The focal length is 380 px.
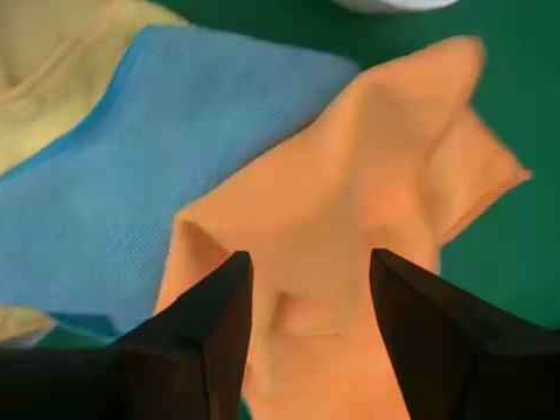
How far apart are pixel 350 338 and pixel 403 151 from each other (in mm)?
88

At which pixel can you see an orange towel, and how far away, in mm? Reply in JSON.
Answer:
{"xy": [368, 198], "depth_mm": 153}

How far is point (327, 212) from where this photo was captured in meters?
0.139

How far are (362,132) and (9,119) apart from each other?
0.478ft

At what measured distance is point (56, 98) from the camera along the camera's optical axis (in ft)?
0.512

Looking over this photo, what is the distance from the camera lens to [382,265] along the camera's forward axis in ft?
0.314

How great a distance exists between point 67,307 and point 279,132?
0.348 ft

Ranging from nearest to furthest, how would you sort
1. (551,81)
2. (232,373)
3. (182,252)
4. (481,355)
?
(481,355)
(232,373)
(182,252)
(551,81)

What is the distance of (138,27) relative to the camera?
15.3cm

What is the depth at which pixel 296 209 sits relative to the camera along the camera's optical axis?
0.134 metres

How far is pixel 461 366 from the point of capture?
6.4cm

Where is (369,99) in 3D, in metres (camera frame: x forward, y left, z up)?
(0.136, -0.032, 0.039)

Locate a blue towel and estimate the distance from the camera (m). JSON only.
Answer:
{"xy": [112, 175], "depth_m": 0.142}

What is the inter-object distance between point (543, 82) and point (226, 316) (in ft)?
0.674

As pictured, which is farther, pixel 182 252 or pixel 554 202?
pixel 554 202

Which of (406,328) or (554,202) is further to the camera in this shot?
(554,202)

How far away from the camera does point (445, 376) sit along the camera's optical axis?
69 mm

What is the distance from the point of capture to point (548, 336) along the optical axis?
0.061 metres

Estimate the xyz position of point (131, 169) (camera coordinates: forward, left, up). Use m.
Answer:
(0.142, 0.056, 0.015)
